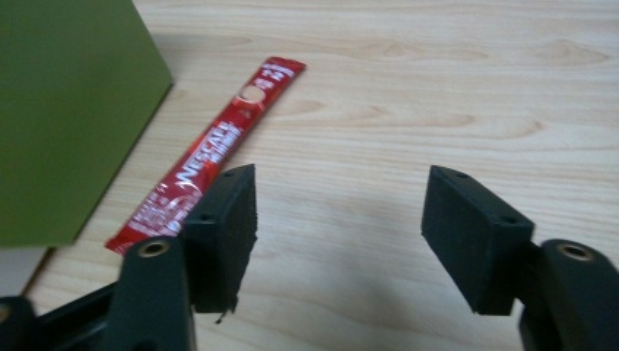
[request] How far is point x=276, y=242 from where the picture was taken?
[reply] 14.2 centimeters
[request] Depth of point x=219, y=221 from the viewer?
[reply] 6.9 centimeters
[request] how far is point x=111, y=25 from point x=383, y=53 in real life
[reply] 15.9 centimeters
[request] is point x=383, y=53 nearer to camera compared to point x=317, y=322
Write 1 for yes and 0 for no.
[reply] 0
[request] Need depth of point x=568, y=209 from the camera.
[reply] 13.8 centimeters
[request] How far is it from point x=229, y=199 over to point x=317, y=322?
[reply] 7.0 centimeters
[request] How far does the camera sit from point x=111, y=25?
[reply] 15.9 centimeters
